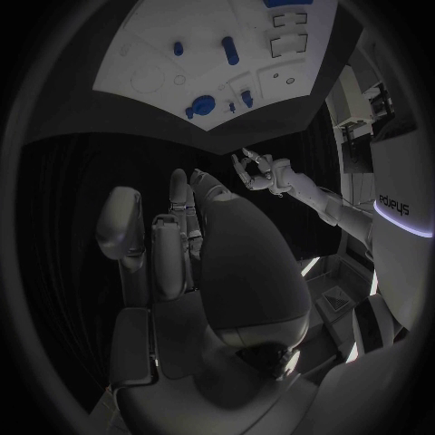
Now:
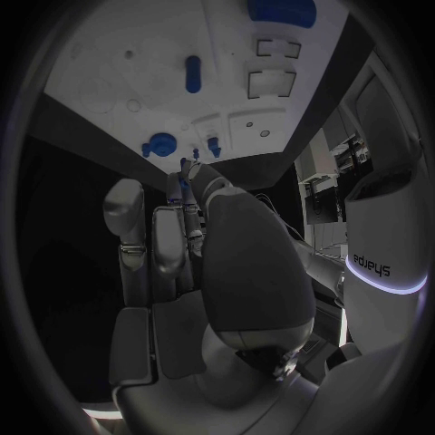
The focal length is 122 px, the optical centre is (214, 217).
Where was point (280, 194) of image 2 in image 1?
[314, 139]
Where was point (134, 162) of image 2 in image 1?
[177, 126]
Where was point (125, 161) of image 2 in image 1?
[170, 127]
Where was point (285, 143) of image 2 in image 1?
[311, 87]
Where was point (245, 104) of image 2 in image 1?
[270, 61]
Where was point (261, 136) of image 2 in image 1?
[287, 83]
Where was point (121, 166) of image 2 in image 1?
[166, 132]
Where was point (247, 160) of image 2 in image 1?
[278, 106]
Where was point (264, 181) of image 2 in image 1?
[296, 125]
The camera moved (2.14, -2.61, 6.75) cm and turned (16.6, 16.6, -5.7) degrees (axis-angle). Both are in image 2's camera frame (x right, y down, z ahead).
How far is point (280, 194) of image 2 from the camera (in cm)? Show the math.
In image 1: (314, 139)
Lens distortion: too large to triangulate
Estimated depth: about 133.0 cm
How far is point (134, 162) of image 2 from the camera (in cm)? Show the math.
In image 1: (177, 126)
Lens distortion: too large to triangulate
Estimated depth: about 28.1 cm
